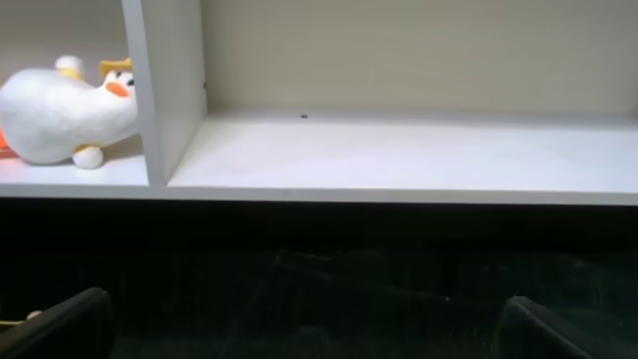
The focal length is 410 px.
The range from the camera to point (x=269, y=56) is 45.6 cm.
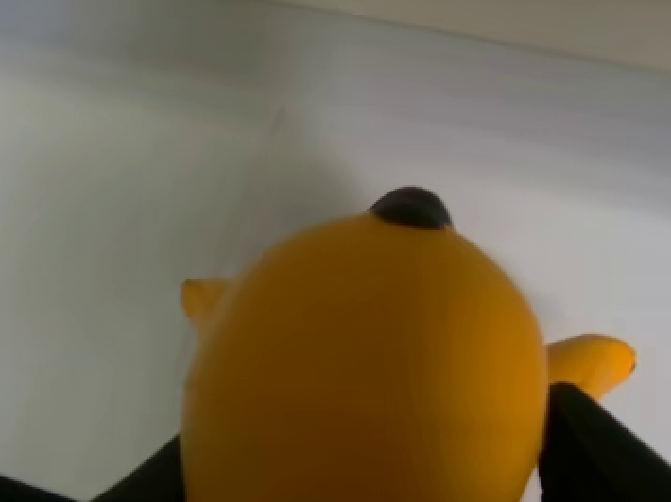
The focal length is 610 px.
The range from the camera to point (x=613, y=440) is 8.1 cm.
